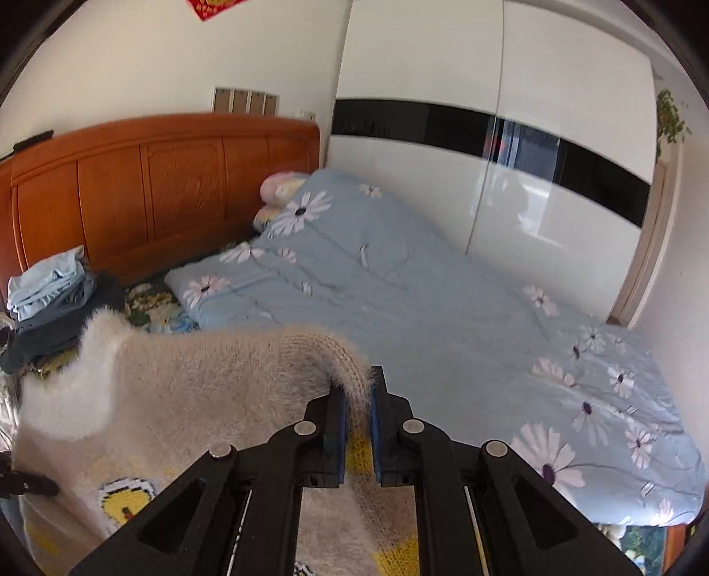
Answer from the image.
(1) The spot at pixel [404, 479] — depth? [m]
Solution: 0.061 m.
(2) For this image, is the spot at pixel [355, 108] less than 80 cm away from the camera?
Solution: Nope.
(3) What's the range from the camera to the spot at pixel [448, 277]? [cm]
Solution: 103.7 cm.
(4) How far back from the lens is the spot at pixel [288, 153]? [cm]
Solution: 125.8 cm.
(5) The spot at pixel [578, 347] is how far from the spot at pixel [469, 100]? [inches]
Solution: 53.2 in.
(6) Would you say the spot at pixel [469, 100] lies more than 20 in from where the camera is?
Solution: Yep.
